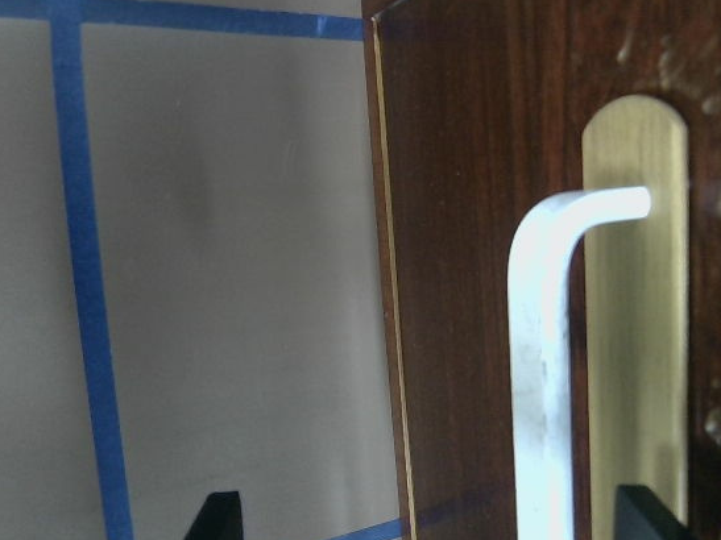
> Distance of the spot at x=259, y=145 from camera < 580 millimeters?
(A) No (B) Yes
B
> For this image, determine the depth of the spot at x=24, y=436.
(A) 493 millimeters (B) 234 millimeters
B
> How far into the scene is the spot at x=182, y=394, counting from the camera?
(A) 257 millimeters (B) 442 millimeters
A
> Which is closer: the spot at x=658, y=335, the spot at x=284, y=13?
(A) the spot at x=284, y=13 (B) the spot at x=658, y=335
B
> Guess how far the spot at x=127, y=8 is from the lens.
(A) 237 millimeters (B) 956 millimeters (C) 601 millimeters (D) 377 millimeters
A
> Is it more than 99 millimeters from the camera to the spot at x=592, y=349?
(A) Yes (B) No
A
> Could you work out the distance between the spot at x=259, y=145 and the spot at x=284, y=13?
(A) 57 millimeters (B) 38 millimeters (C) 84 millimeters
A
